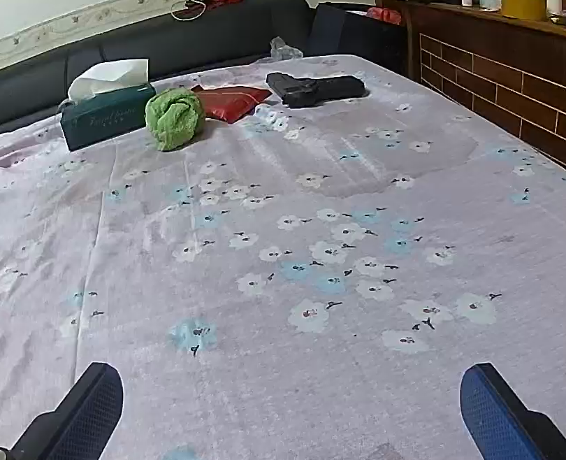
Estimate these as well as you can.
Of the spot at [249, 112] and the spot at [133, 352], the lower depth value goes to the spot at [133, 352].
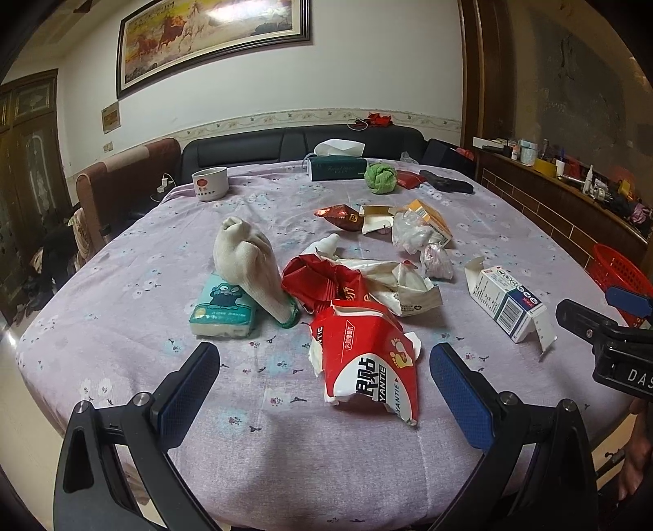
Of the spot at [244, 440] and the spot at [363, 103], the lower depth value goes to the spot at [244, 440].
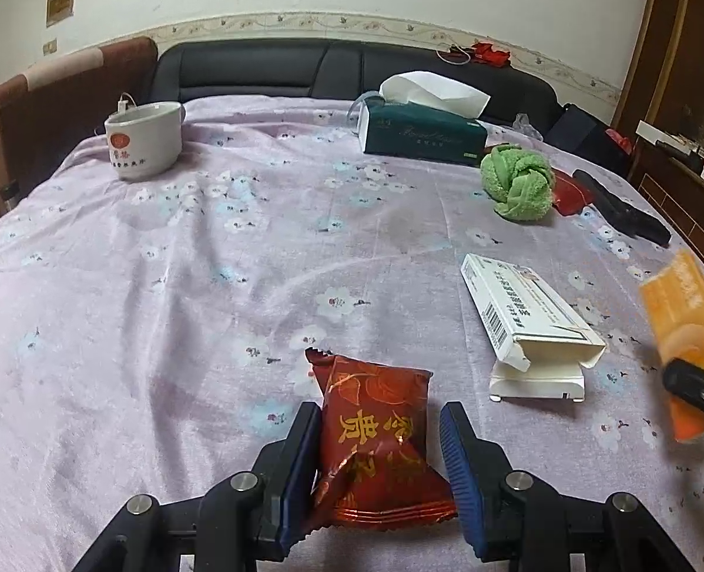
Of the spot at [381, 65] and the spot at [576, 316], the lower depth value goes to the spot at [576, 316].
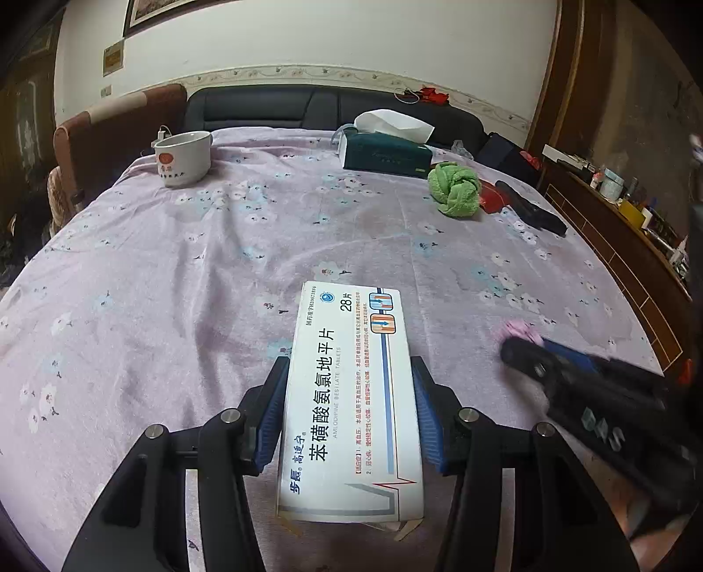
Of the spot at [187, 153] and the spot at [403, 386], the lower depth value goes to the spot at [403, 386].
